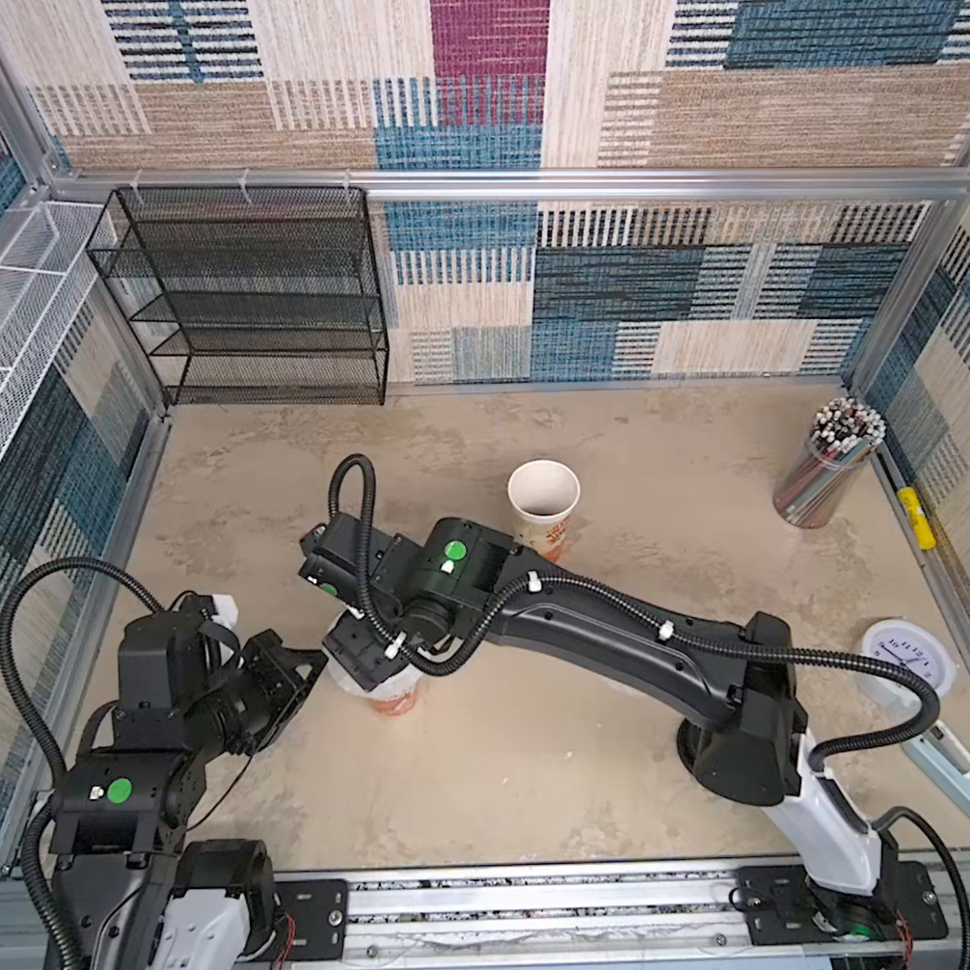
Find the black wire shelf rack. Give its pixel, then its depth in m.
(235, 294), 1.125 m
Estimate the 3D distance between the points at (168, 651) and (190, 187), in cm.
64.7
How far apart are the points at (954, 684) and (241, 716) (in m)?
0.818
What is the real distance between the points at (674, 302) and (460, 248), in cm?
35.1
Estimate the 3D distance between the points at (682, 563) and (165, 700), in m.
0.705
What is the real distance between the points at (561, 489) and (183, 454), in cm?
61.9
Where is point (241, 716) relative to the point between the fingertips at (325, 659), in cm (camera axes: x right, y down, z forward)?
-4.1, 1.2, -13.1
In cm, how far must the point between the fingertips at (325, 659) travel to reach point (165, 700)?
21.9
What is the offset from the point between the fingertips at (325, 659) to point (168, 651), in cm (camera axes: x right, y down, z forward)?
-7.2, -6.0, -20.1
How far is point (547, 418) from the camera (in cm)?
119.3
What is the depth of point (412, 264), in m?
1.093
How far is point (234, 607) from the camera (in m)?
0.705
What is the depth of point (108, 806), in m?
0.481
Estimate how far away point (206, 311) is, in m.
1.137
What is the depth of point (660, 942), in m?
0.741
